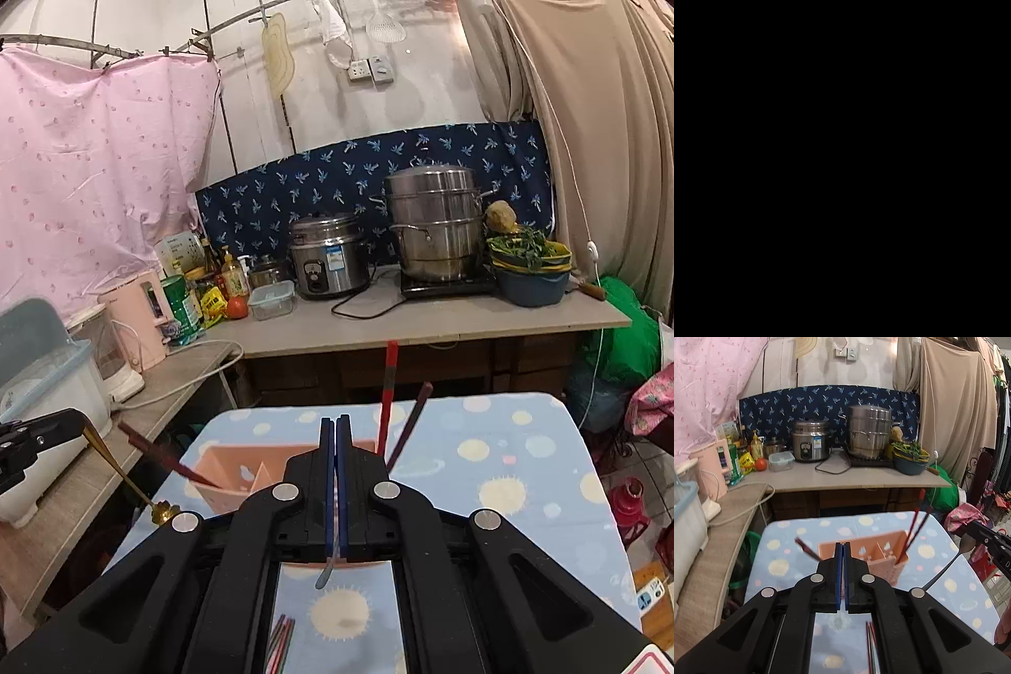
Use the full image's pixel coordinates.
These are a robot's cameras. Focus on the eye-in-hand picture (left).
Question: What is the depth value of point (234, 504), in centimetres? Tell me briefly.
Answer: Point (234, 504) appears at a camera distance of 26.4 cm.

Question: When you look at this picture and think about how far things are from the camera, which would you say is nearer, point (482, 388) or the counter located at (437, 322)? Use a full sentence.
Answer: Of point (482, 388) and the counter located at (437, 322), the one in front from the camera's view is the counter located at (437, 322).

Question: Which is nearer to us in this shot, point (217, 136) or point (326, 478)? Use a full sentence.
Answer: Measured from the camera, the closer of point (217, 136) and point (326, 478) is point (326, 478).

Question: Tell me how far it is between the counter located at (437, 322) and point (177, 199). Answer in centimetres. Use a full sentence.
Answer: Measured in 3D, the distance from the counter located at (437, 322) to point (177, 199) is 108.6 cm.

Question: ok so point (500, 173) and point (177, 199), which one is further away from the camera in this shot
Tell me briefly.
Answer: For point (500, 173) versus point (177, 199), the deeper object is point (177, 199).

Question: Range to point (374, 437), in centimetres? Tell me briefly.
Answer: Point (374, 437) appears at a camera distance of 48.6 cm.

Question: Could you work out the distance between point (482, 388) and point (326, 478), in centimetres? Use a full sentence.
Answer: A straight line from point (482, 388) to point (326, 478) would be 93.3 cm long.

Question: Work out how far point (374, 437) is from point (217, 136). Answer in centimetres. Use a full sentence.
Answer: Measured point to point, point (374, 437) and point (217, 136) are 141.5 cm apart.

